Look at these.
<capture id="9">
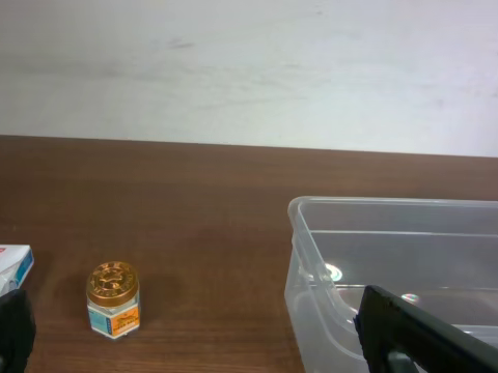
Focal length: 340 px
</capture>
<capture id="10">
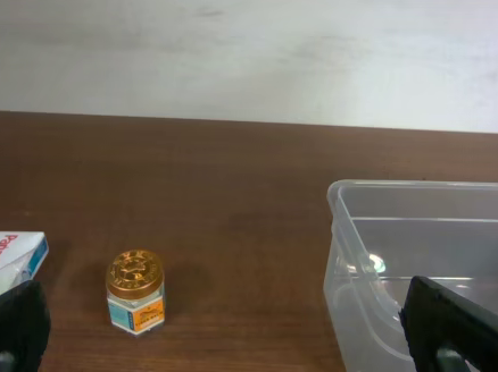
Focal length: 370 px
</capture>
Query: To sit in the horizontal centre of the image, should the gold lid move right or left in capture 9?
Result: Right.
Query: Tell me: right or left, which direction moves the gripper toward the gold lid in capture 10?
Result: Left.
